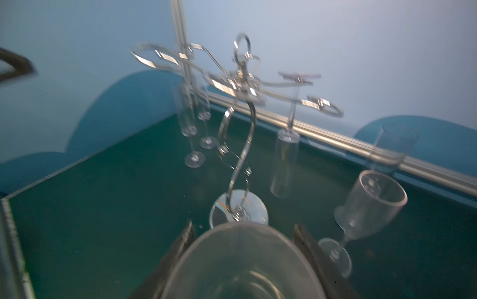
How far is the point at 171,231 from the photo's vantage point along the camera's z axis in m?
0.39

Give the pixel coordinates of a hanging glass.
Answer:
(283,166)

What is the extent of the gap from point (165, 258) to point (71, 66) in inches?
28.89

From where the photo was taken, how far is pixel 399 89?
0.44 m

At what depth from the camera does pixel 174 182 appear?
0.50 metres

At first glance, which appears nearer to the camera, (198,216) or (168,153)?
(198,216)

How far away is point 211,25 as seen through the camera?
26.92 inches

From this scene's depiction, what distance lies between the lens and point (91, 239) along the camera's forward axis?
37.7cm

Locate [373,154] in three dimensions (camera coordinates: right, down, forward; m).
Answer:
(0.249, 0.031, 0.311)

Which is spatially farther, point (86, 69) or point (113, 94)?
point (113, 94)

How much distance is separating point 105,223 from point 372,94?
2.511ft

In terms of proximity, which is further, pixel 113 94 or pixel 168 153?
pixel 113 94

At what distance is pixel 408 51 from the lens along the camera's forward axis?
39.6cm

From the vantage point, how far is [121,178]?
1.689ft

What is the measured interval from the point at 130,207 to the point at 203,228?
0.684 feet

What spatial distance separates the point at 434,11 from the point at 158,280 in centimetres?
59.8

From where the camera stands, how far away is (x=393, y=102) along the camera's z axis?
45.4cm

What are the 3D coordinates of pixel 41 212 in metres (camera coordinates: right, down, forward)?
(-0.504, 0.181, 0.429)
